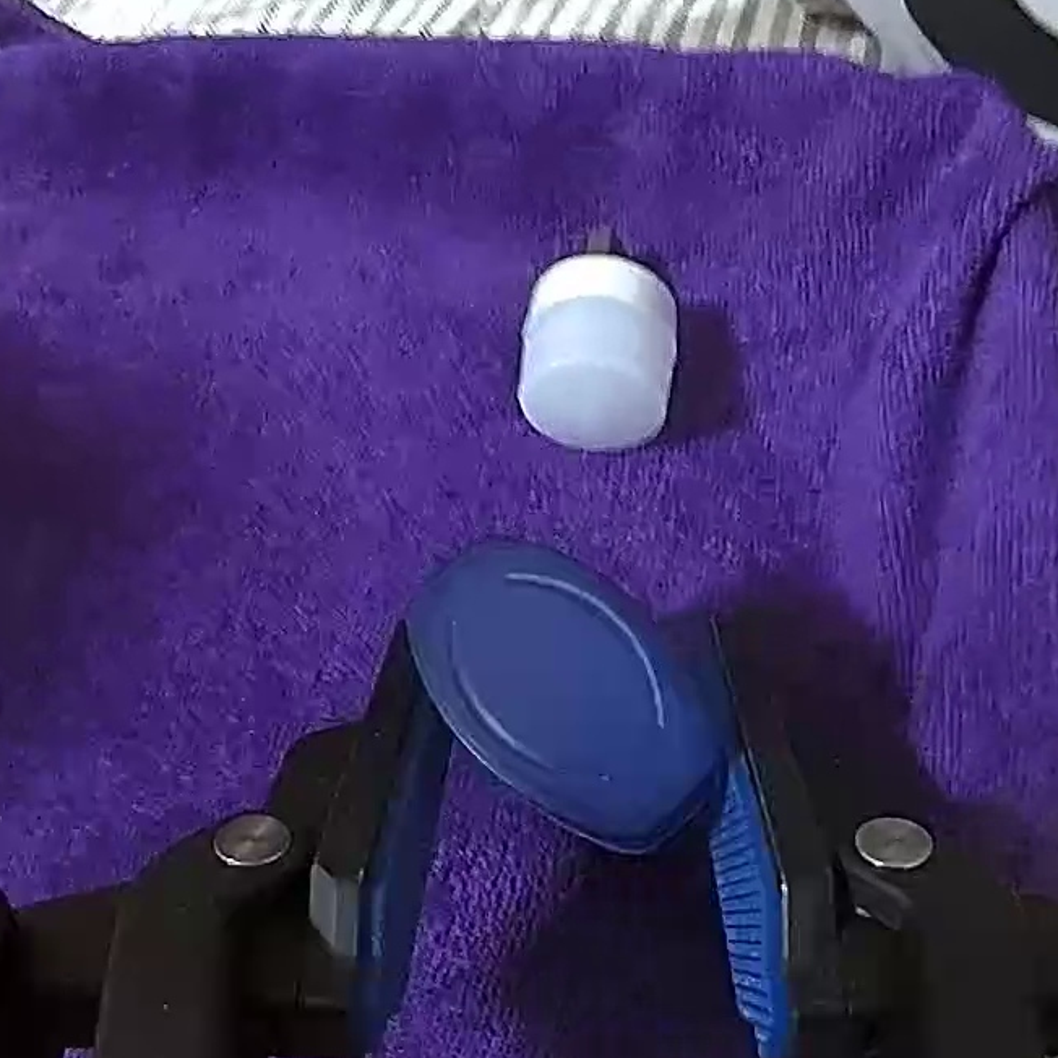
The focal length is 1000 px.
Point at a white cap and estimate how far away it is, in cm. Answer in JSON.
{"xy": [602, 323], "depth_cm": 14.5}
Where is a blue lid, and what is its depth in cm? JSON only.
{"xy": [557, 682], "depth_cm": 9.4}
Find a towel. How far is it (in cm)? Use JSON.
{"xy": [17, 615], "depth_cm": 14.8}
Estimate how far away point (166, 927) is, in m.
0.063
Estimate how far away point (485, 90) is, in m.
0.169
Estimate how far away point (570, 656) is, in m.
0.096
